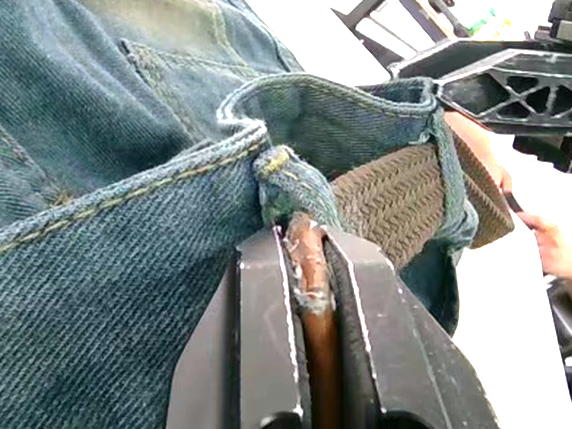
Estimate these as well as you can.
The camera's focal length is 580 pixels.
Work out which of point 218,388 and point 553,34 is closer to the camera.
Point 218,388, by the look of it.
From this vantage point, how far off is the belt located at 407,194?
It's roughly 5.6 inches from the lens.
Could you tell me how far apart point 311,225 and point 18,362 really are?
2.0 inches
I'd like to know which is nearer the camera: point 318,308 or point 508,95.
The nearer one is point 318,308.
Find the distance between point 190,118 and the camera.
It's about 8.5 inches away.
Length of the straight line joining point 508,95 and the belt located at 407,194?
It's about 2.9 inches.
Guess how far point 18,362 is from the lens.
3.2 inches, roughly.
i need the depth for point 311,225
The camera is 3.8 inches from point 311,225.
